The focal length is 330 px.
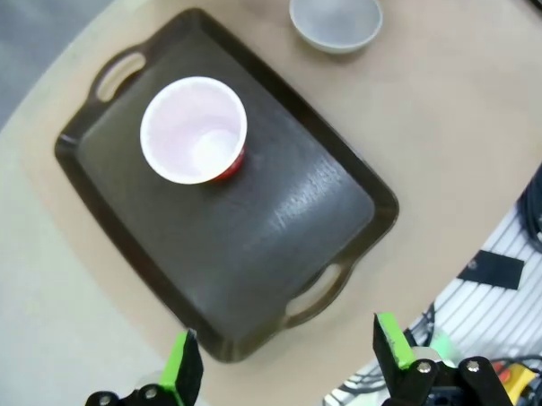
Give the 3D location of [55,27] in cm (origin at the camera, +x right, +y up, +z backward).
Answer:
(-119.9, 98.2, -133.4)

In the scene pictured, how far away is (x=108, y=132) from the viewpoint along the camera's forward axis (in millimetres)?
397

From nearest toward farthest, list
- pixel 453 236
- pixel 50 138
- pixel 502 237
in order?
pixel 453 236 → pixel 50 138 → pixel 502 237

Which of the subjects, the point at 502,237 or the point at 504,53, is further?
the point at 502,237

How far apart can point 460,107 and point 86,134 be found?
51.4cm

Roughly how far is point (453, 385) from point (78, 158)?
472 mm

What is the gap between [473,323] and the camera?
1.625 feet

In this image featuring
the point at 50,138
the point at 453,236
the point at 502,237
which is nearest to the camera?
the point at 453,236

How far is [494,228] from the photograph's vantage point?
36.4 centimetres

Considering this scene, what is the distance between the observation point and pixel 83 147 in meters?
0.400

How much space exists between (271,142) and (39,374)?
148.9 centimetres

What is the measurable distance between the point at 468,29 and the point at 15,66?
2.088 meters

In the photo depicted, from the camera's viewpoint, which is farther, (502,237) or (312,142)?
(502,237)

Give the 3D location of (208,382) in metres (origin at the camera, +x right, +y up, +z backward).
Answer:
(-0.082, -0.238, -0.381)

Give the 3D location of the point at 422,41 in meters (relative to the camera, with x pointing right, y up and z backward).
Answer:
(0.210, 0.224, -0.379)

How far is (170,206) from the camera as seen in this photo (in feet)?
1.269

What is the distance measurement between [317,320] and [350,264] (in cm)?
8.4

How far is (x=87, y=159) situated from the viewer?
0.398m

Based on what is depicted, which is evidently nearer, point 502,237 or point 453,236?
point 453,236

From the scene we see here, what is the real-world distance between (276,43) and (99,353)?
120.3 cm

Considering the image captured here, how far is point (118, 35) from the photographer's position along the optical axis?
1.329 ft

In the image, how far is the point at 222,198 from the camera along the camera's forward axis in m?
0.383

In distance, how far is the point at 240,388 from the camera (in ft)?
1.240
